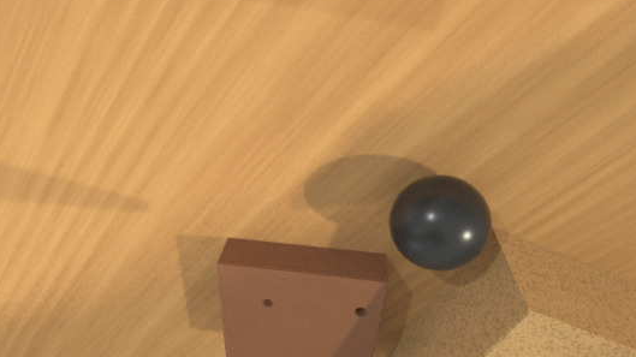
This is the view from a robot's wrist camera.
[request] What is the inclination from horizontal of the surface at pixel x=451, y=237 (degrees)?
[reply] around 19 deg
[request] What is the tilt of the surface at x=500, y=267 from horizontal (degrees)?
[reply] around 90 deg
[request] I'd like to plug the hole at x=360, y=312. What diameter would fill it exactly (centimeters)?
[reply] around 0.7 cm
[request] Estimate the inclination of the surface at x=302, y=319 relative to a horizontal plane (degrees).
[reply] around 0 deg
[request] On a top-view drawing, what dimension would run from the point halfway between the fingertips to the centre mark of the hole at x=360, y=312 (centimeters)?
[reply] around 5.3 cm
